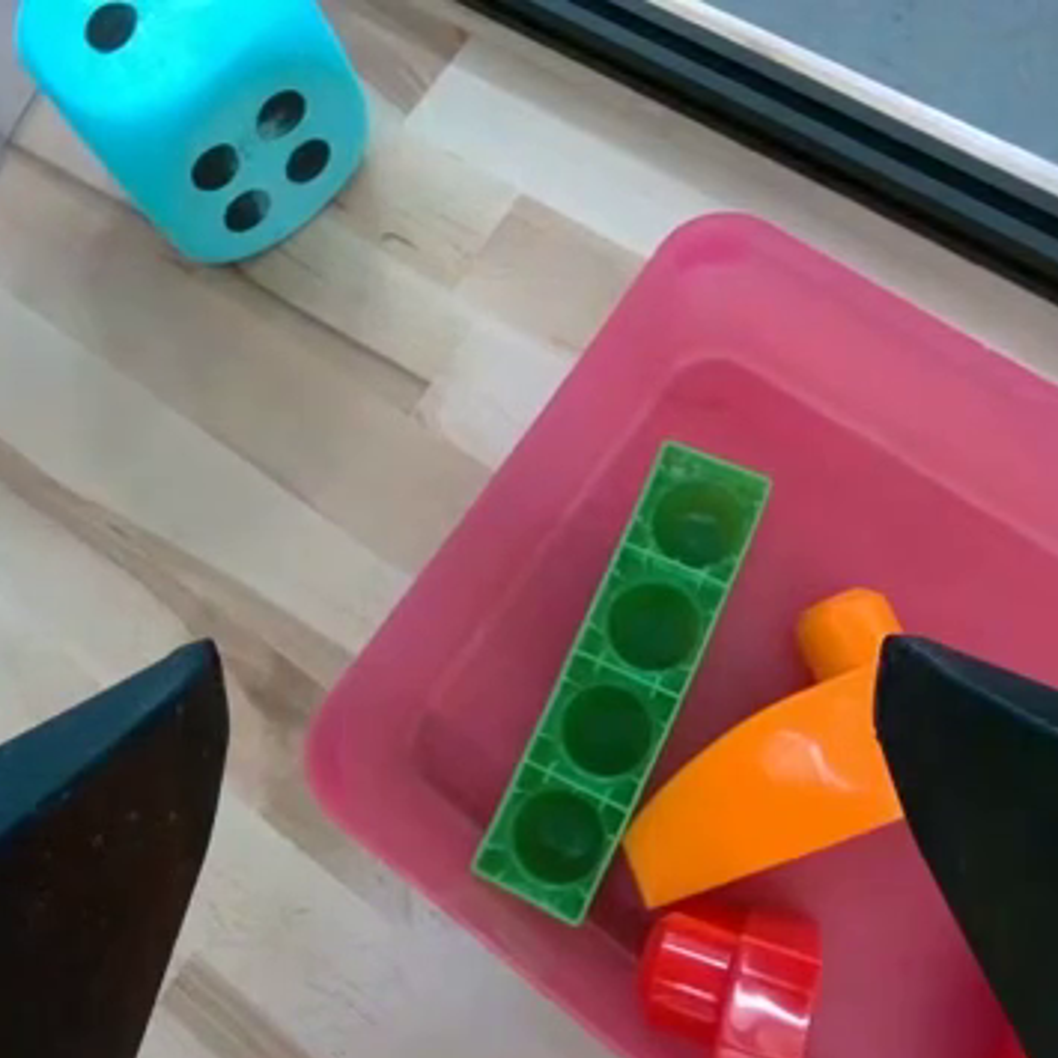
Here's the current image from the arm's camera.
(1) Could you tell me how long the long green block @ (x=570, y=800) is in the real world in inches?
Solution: 5.0 inches
